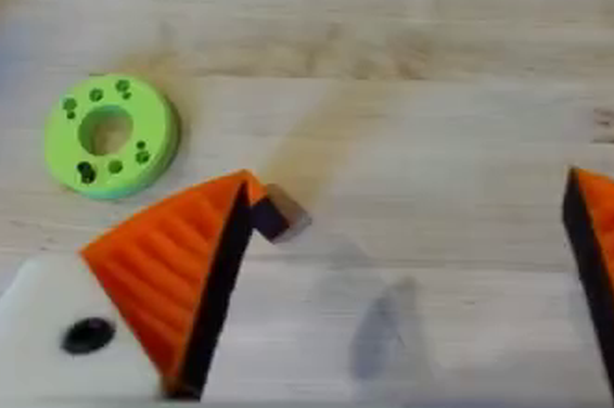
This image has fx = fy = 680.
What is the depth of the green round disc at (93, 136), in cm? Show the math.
Real span ≈ 9.2 cm
Edges: (45, 136), (179, 136)
Span in pixels = 179 − 45 = 134 px
Distance = focal length × real span ÷ span in pixels = 680 × 9.2 ÷ 134 = 46.7 cm
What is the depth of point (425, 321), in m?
0.442
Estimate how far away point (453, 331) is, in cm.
44.0
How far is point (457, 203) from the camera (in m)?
0.467
